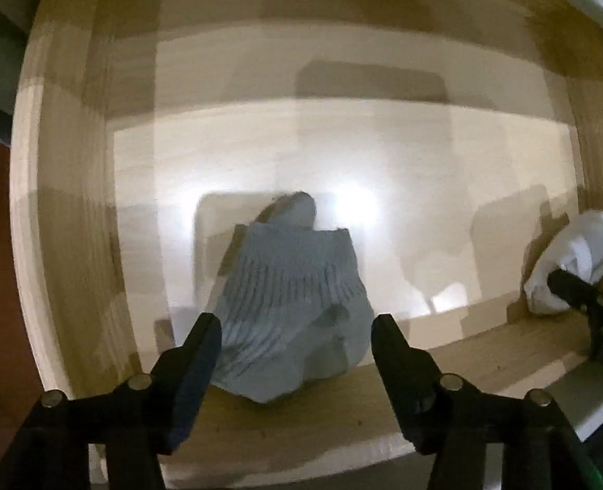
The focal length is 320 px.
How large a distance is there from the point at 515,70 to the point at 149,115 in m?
0.244

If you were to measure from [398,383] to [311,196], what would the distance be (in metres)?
0.097

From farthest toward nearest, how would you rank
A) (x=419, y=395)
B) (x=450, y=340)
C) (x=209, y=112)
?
(x=450, y=340), (x=209, y=112), (x=419, y=395)

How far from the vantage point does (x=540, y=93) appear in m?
0.177

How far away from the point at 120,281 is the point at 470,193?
0.198 m

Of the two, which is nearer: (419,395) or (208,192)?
(419,395)

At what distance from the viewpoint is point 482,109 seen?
16.8 centimetres

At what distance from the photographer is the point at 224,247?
0.483ft

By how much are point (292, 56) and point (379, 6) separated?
71 millimetres

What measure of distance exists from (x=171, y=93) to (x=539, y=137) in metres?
0.244

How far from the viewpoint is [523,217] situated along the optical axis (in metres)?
0.180

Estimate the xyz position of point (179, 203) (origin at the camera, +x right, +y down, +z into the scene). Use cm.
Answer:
(-5.7, -1.9, 14.2)

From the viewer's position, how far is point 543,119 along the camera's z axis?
0.587 feet

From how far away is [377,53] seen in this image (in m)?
0.154

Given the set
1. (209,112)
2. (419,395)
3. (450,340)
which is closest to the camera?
(419,395)

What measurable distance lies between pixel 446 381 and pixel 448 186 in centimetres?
12.4

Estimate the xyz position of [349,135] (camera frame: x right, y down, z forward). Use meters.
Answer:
(0.024, -0.055, 0.154)

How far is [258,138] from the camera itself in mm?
146

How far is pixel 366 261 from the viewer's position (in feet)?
0.527

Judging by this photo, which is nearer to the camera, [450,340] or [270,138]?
[270,138]

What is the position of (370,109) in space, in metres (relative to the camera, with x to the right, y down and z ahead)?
(0.037, -0.071, 0.155)

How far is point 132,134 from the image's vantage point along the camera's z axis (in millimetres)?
136

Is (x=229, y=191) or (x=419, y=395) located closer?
(x=419, y=395)
